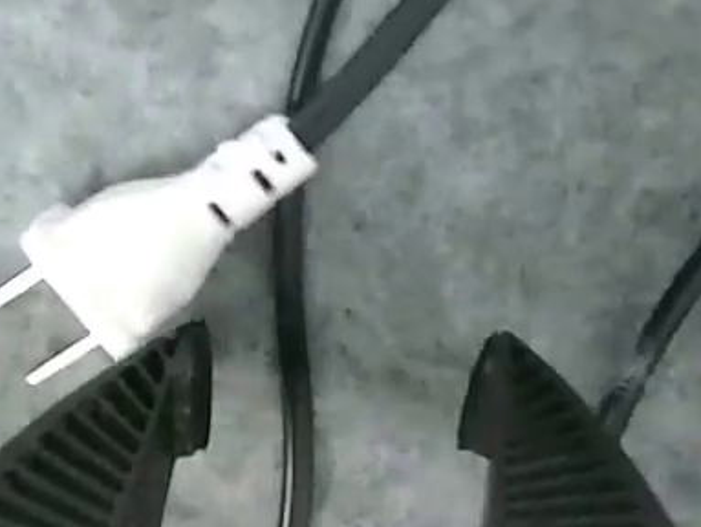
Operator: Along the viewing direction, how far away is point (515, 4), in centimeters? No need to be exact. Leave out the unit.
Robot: 13
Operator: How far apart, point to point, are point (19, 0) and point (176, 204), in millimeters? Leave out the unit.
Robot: 40
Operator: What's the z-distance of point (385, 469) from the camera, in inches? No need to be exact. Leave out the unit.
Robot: 5
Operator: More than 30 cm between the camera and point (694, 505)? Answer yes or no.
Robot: No.
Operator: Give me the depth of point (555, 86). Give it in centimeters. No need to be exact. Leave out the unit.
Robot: 13
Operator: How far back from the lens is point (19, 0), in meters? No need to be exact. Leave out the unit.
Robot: 0.12
